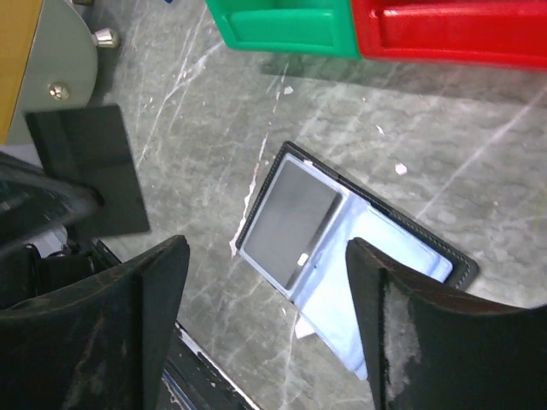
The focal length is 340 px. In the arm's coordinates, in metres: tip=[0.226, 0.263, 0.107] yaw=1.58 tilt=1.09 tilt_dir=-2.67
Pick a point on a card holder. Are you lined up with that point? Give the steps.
Card holder: at (308, 209)
Going straight down, the gripper lands at: (365, 232)
Error right in the picture ≈ -0.044 m
Error up in the picture ≈ 0.015 m
Picture right, in the arm's axes = (cos(yaw), sin(yaw)) = (cos(1.58), sin(1.58)) = (-0.009, 1.000)
Picture up, in the arm's axes = (-sin(yaw), cos(yaw)) = (-1.000, -0.009)
Move = error right × picture right + error up × picture up = -0.044 × (-0.009, 1.000) + 0.015 × (-1.000, -0.009) = (-0.015, -0.044) m
Goal = tip + move = (0.226, 0.263) + (-0.015, -0.044) = (0.211, 0.219) m
Length of the move = √((-0.015)² + (-0.044)²) = 0.046 m
Lined up (within 0.02 m)? 0.046 ≥ 0.02, so no
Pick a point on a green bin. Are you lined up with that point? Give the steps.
Green bin: at (278, 26)
Going straight down, the gripper lands at: (365, 232)
Error right in the picture ≈ -0.043 m
Error up in the picture ≈ 0.136 m
Picture right, in the arm's axes = (cos(yaw), sin(yaw)) = (cos(1.58), sin(1.58)) = (-0.009, 1.000)
Picture up, in the arm's axes = (-sin(yaw), cos(yaw)) = (-1.000, -0.009)
Move = error right × picture right + error up × picture up = -0.043 × (-0.009, 1.000) + 0.136 × (-1.000, -0.009) = (-0.136, -0.044) m
Goal = tip + move = (0.226, 0.263) + (-0.136, -0.044) = (0.090, 0.219) m
Length of the move = √((-0.136)² + (-0.044)²) = 0.143 m
Lined up (within 0.02 m)? 0.143 ≥ 0.02, so no
